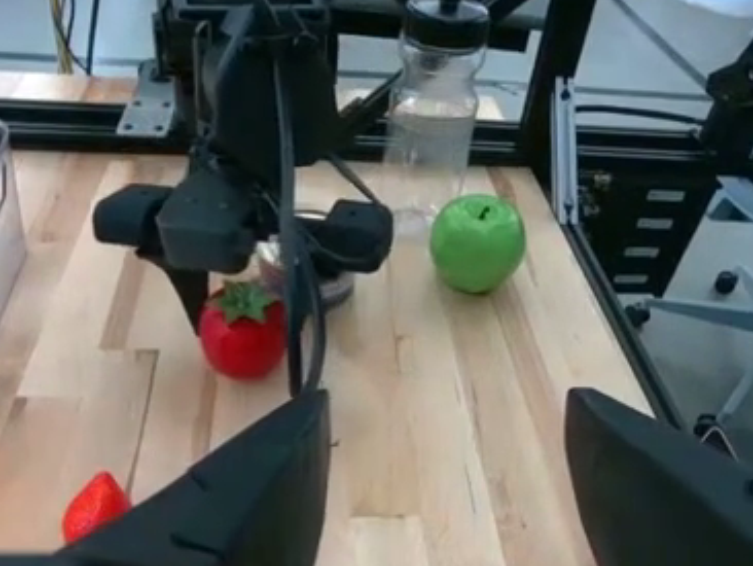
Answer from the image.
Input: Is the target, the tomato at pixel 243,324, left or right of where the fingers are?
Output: left
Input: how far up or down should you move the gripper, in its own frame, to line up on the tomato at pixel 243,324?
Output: 4.5 inches down
